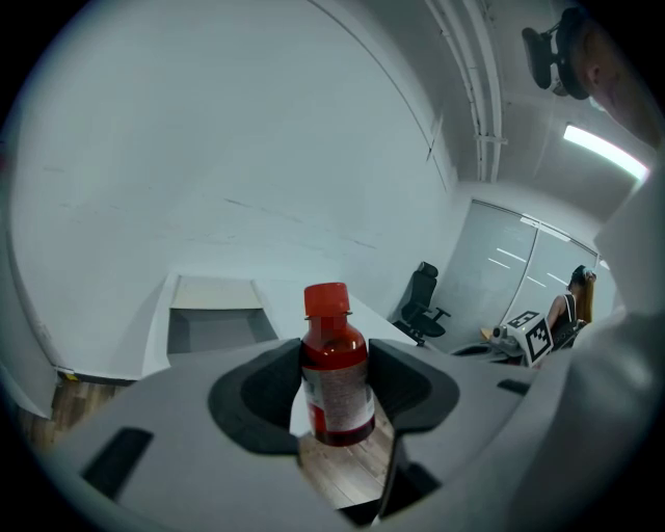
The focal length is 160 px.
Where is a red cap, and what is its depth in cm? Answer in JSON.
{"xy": [324, 300], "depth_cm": 8.7}
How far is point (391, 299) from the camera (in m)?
1.742
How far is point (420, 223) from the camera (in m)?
1.452
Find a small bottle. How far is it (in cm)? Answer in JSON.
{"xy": [338, 379], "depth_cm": 7.3}
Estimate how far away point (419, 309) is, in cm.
171.0
